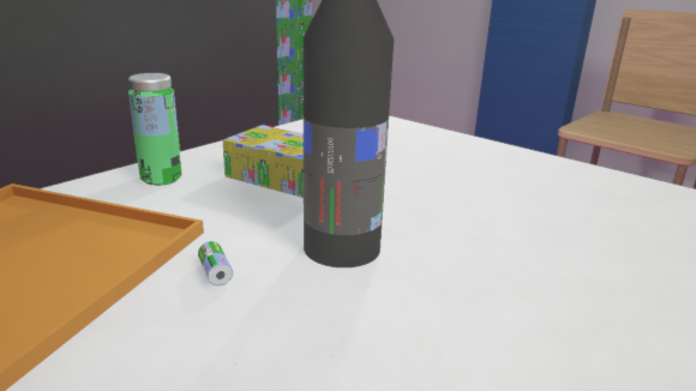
Need to know if the bottle @ (346, 118) is further from the camera than the jar @ (155, 128). Write 1 for yes and 0 for no. Answer: 0
What's the distance from my viewpoint to the surface at (288, 149)? Use cm. Answer: 75.2
Straight-line distance, the battery @ (215, 263) to the bottle @ (346, 118)? Use cm. Answer: 19.1
distance camera the battery @ (215, 263)
Use cm. Answer: 52.9
What's the depth to the surface at (328, 150)? Use cm. Answer: 52.8
depth of the surface at (466, 235)
Use cm. Answer: 65.7
Are the camera and the surface at (328, 132) separated by more than 100 centimetres? Write 1 for yes and 0 for no. Answer: 0
What's the z-distance of the surface at (147, 113) from the camera? Use cm. Answer: 71.9
